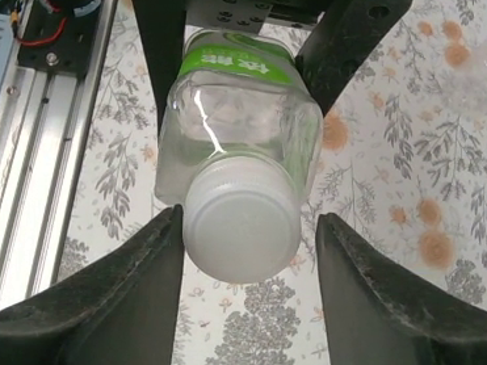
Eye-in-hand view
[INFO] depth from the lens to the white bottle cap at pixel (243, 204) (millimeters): 138
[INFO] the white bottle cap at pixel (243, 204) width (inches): 1.2
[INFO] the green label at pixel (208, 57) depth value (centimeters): 19.4
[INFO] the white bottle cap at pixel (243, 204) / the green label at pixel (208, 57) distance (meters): 0.076
